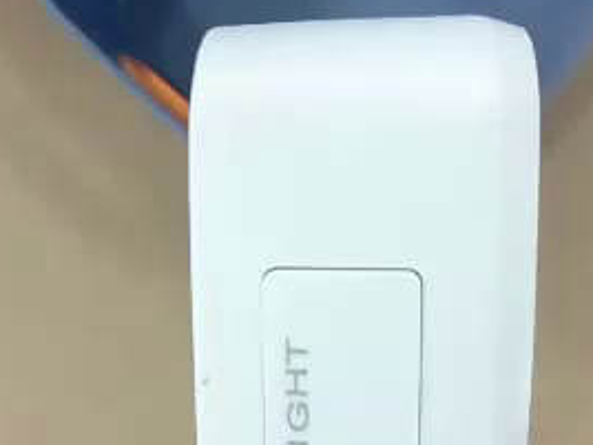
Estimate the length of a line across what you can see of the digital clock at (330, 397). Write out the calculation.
Physical size ≈ 4.4 cm
Opposite edges: (198, 397), (529, 397)
Apparent size = 529 − 198 = 331 px
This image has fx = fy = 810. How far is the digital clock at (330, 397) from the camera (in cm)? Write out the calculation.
Depth = focal length × physical size ÷ apparent size = 810 × 4.4 ÷ 331 = 10.8 cm
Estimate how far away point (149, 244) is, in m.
0.39
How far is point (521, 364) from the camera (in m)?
0.10
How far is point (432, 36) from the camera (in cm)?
9.9
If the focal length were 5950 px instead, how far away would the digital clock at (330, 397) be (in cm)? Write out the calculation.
Depth = focal length × physical size ÷ apparent size = 5950 × 4.4 ÷ 331 = 79.1 cm
